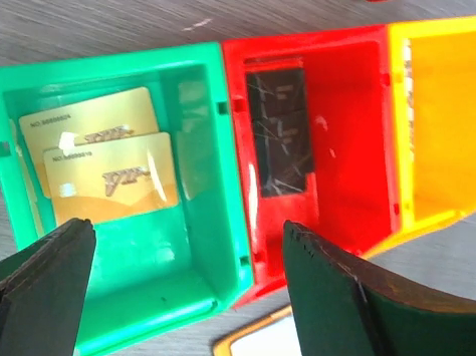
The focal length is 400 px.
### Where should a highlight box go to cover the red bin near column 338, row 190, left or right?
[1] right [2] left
[1]

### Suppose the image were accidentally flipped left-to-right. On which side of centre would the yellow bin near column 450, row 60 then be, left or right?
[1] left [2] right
[1]

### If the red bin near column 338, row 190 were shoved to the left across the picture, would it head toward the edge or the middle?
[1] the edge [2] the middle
[2]

